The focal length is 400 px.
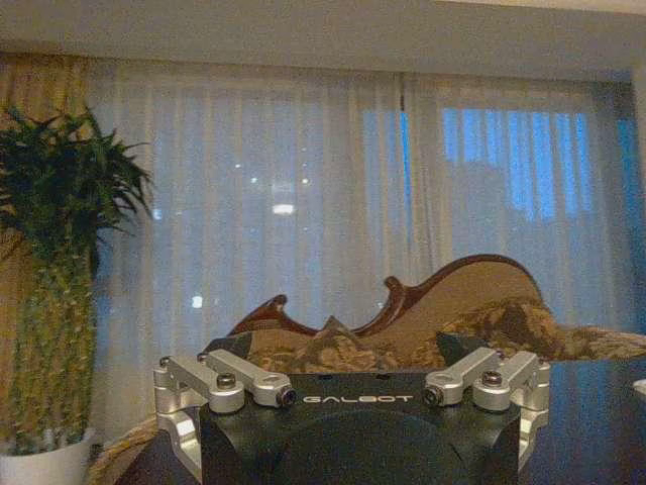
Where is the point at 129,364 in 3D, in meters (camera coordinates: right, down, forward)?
(-1.175, 0.705, 2.386)

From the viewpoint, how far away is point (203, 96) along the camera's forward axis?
2606 millimetres

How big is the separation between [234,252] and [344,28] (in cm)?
145.6

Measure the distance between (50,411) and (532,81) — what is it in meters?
3.60

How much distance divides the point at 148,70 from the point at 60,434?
2144mm

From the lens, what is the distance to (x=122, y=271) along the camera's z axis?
2442 mm

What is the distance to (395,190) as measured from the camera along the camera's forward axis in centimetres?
273.8

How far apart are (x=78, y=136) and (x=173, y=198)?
0.88 m

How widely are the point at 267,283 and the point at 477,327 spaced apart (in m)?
1.35

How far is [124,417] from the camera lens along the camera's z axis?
233.7 centimetres

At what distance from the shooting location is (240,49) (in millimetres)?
2297

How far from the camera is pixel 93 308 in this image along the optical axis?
1.80 m

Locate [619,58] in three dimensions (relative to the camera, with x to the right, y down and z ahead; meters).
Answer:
(1.784, -1.145, 2.387)

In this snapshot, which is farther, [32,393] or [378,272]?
[378,272]

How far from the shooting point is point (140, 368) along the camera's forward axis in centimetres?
239.9

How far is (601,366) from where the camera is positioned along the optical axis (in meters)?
0.69

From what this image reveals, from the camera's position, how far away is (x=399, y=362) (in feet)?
5.88

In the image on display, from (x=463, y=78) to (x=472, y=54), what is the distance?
0.55m

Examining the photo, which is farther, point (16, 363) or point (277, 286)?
point (277, 286)

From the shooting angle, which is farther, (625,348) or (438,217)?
(438,217)

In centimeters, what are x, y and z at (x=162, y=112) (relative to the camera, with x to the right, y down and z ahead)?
(-105.1, -87.2, 256.2)
